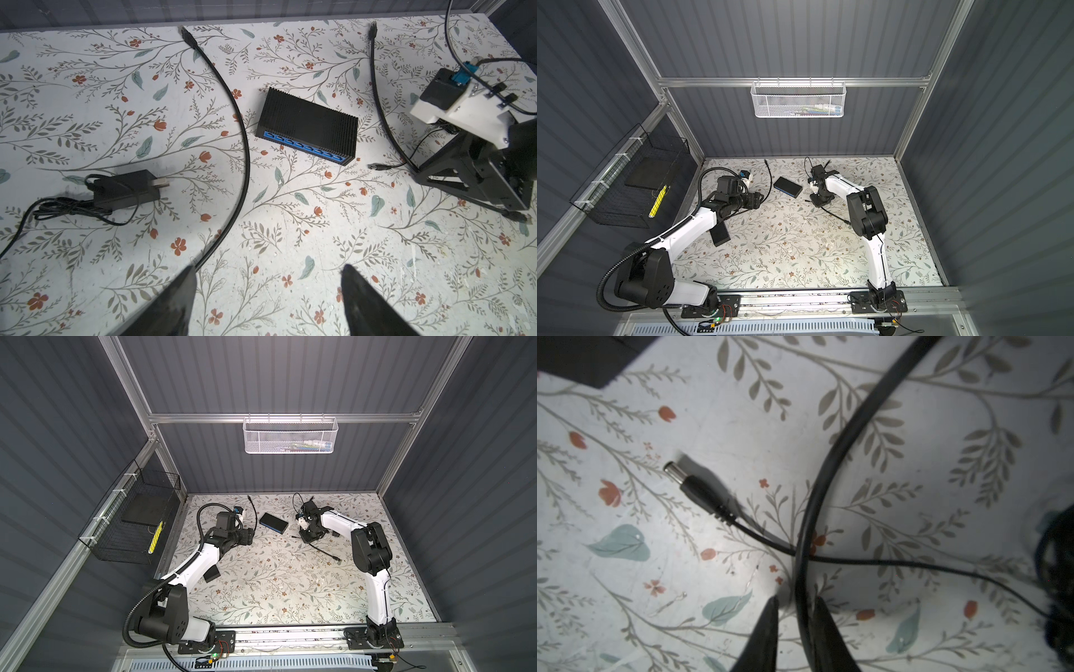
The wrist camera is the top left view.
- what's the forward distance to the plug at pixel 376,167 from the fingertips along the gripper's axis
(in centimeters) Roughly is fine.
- Something like 19 cm.
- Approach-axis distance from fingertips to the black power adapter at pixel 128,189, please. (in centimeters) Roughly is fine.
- About 10 cm, forward only.
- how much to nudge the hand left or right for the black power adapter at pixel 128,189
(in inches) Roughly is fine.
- 6 in left or so.
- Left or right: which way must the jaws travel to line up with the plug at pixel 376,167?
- Right!
